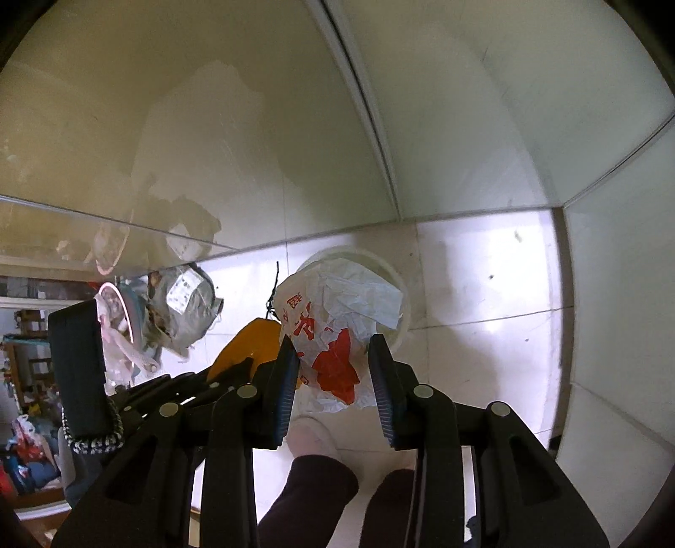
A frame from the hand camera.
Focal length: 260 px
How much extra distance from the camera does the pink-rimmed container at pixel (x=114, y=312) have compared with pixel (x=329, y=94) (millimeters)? Roughly 495 mm
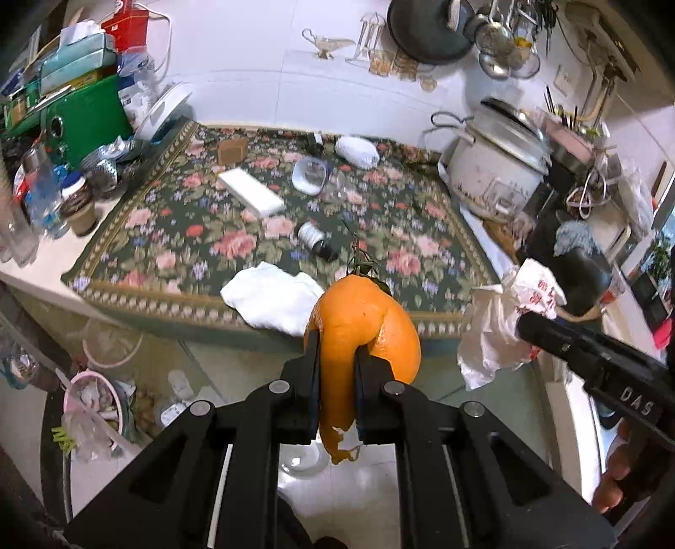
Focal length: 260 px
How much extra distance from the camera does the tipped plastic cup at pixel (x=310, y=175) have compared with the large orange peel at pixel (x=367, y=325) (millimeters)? Roughly 352 mm
